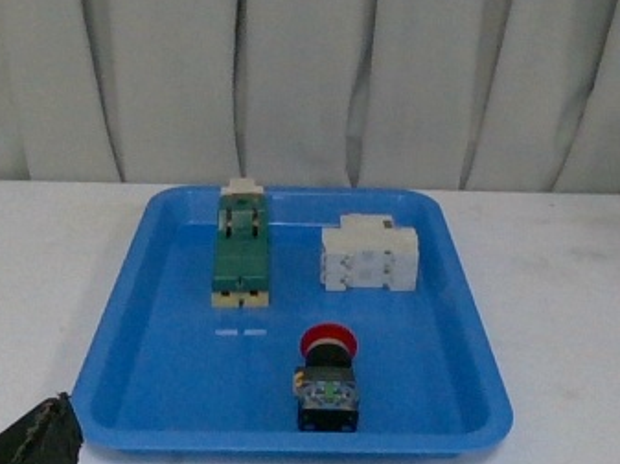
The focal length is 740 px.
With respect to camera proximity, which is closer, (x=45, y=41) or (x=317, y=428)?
(x=317, y=428)

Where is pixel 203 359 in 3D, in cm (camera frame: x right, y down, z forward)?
(-7.5, 9.0, 51.1)

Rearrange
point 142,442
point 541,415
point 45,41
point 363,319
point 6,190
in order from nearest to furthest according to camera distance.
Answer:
point 142,442
point 541,415
point 363,319
point 45,41
point 6,190

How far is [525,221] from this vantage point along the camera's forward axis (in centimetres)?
71.1

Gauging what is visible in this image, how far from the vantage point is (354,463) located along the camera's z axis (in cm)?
43.2

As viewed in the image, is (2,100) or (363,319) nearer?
(363,319)

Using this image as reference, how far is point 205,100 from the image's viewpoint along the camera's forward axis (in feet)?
2.255

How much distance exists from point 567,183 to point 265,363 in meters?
0.410

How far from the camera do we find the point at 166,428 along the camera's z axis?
1.488 ft

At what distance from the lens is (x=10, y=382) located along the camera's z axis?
483mm

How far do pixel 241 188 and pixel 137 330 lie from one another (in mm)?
187

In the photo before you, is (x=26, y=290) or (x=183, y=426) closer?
(x=183, y=426)

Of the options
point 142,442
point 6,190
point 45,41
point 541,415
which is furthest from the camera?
point 6,190

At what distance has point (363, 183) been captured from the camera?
74.0 centimetres

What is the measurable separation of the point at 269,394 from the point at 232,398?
2.4 cm

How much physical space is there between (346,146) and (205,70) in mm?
154

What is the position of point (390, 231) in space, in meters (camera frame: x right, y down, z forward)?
(0.066, 0.000, 0.602)

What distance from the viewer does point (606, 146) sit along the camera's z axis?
723mm

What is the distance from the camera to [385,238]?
0.593 metres

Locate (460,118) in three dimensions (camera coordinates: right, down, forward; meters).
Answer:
(0.141, -0.106, 0.694)

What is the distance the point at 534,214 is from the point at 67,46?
0.466m

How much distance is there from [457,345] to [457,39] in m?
0.284

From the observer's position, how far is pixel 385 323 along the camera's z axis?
0.554 metres
